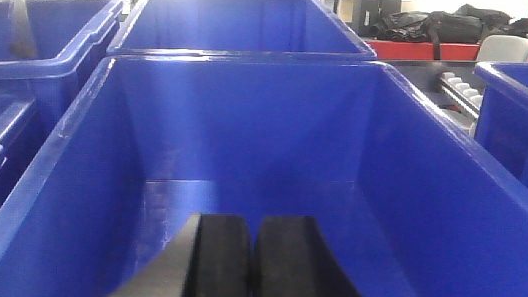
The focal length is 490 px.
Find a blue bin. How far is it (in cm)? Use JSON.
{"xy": [177, 21], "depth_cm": 101.7}
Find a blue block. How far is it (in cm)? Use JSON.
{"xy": [524, 121], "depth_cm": 52.6}
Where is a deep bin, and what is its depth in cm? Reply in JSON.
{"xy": [453, 251], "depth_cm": 41.9}
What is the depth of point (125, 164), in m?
0.585
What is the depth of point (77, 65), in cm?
52.0
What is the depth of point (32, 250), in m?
0.307
